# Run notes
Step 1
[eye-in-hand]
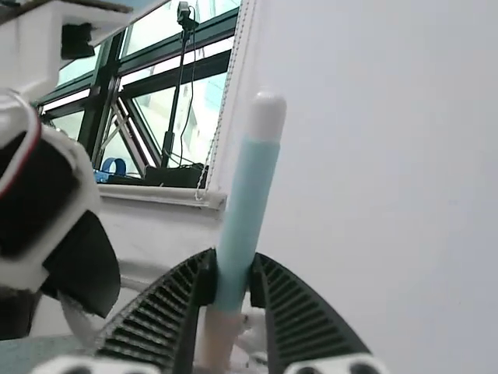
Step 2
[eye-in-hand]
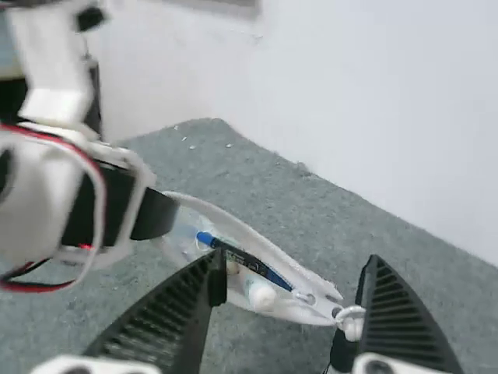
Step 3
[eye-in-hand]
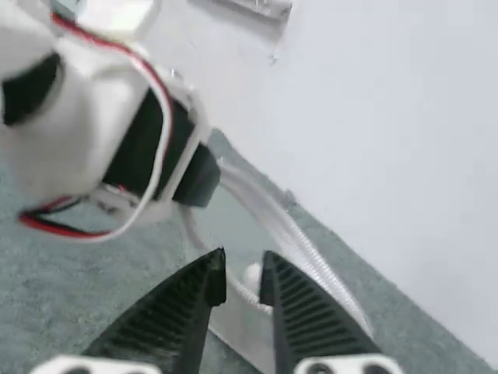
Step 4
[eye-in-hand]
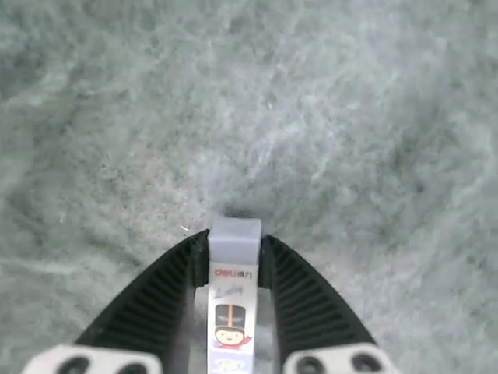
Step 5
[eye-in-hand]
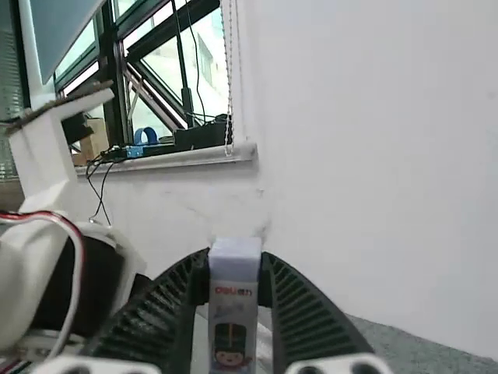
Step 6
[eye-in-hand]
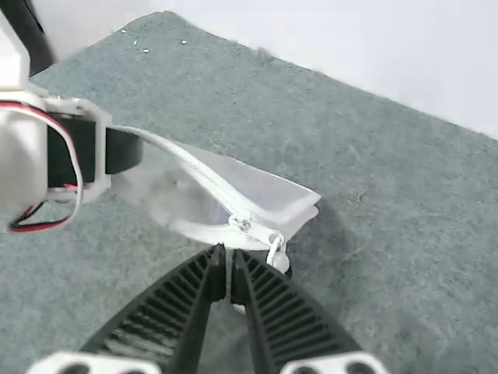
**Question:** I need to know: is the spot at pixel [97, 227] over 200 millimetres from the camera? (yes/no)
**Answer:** Yes.

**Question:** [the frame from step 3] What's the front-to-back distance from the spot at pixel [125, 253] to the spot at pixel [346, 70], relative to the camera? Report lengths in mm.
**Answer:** Approx. 127 millimetres.

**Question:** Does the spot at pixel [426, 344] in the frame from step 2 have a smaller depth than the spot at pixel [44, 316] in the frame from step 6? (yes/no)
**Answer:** Yes.

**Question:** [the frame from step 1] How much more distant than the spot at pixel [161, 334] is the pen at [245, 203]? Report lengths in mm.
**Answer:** Approx. 35 millimetres.

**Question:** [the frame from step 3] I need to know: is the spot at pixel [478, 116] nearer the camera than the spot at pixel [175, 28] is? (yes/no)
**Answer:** Yes.

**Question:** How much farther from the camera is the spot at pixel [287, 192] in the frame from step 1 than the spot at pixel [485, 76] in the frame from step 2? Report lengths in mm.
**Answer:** 162 millimetres.

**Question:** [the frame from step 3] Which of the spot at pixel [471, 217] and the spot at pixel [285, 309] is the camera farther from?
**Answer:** The spot at pixel [471, 217].

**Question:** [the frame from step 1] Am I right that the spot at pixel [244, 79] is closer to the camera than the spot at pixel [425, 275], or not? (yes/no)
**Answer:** No.

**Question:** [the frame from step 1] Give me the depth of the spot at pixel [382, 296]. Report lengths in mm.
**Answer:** Approx. 425 millimetres.

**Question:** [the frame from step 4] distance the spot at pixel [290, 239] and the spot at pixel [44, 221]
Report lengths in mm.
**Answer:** Approx. 95 millimetres.

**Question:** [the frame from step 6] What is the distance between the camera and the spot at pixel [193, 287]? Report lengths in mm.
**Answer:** Approx. 106 millimetres.

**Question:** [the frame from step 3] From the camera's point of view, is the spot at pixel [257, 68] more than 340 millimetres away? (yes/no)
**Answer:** Yes.

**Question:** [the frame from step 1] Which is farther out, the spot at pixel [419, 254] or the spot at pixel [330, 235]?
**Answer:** The spot at pixel [330, 235].

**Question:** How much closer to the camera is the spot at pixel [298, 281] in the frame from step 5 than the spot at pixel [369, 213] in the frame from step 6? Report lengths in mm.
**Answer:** 256 millimetres.

